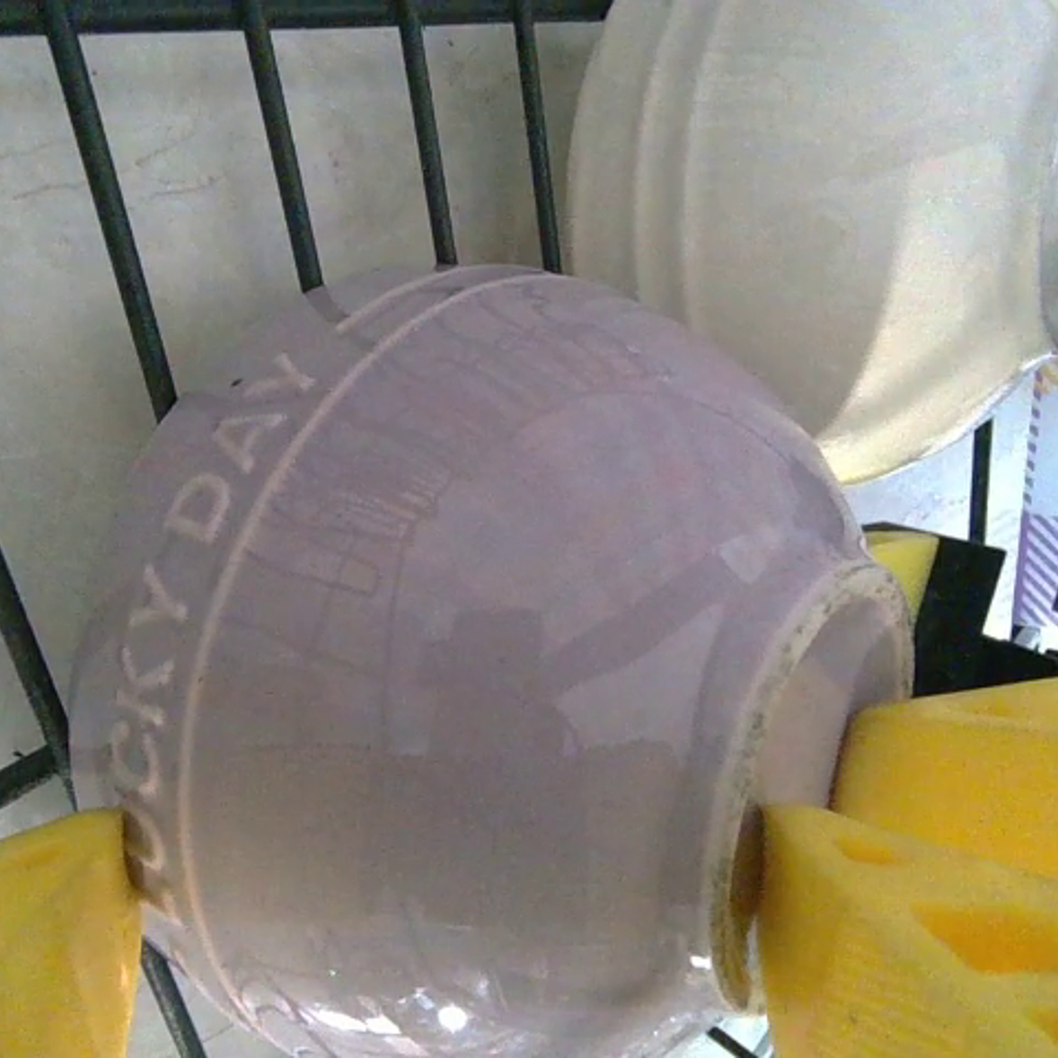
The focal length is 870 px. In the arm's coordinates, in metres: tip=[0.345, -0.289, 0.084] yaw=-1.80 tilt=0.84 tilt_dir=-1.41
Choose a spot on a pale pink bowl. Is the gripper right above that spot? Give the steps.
Pale pink bowl: at (470, 664)
Going straight down, the gripper lands at: (444, 859)
Gap right in the picture ≈ -0.005 m (measured in the arm's xy plane; from this camera angle, the point appears right of the landing spot)
Gap up in the picture ≈ 0.025 m
Picture right, in the arm's axes = (cos(yaw), sin(yaw)) = (cos(-1.80), sin(-1.80)) = (-0.227, -0.974)
Picture up, in the arm's axes = (-sin(yaw), cos(yaw)) = (0.974, -0.227)
Move = gap right × picture right + gap up × picture up = -0.005 × (-0.227, -0.974) + 0.025 × (0.974, -0.227) = (0.025, -0.001) m
Goal = tip + move = (0.345, -0.289) + (0.025, -0.001) = (0.370, -0.290) m
Distance to move = √(0.025² + (-0.001)²) = 0.025 m
Lined up (within 0.02 m)? 0.025 ≥ 0.02, so no
